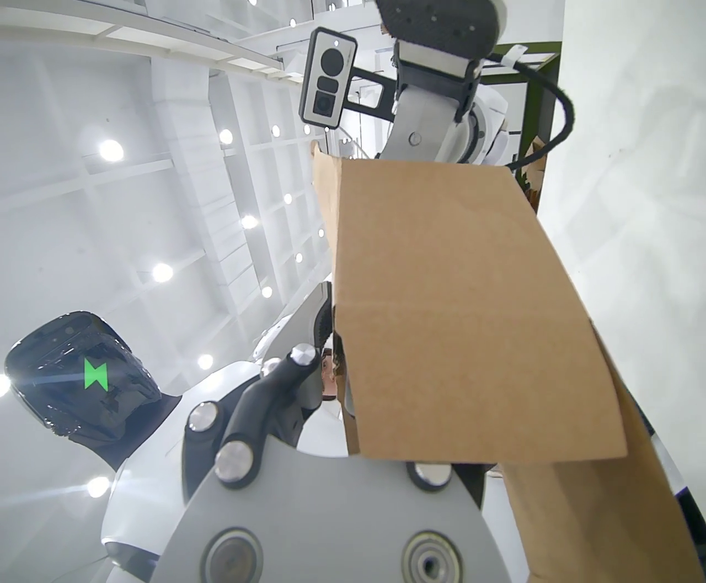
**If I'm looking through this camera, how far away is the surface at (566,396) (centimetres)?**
6.1 cm

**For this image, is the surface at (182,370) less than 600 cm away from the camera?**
Yep

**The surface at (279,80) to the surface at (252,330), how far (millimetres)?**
4589 mm

